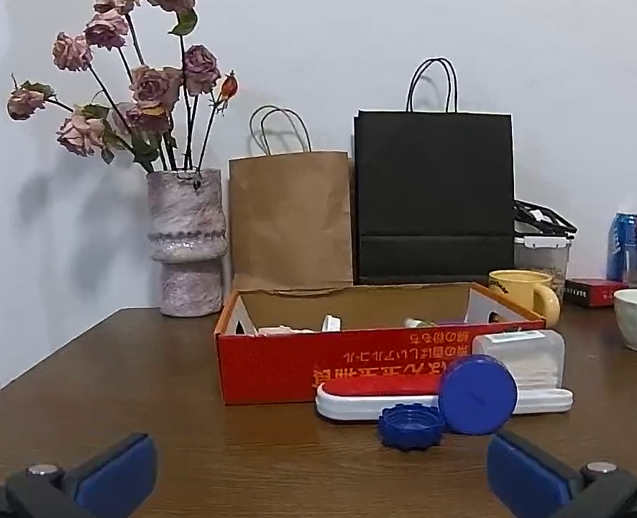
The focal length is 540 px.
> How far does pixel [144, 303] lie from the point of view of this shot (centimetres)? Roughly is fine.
97 cm
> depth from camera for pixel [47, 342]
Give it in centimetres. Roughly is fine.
99 cm
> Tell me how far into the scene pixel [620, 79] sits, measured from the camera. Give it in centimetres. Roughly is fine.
89 cm
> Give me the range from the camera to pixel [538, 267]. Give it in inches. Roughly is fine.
33 in
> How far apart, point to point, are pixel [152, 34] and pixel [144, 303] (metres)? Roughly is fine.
0.51 m
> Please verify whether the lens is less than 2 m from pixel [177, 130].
yes
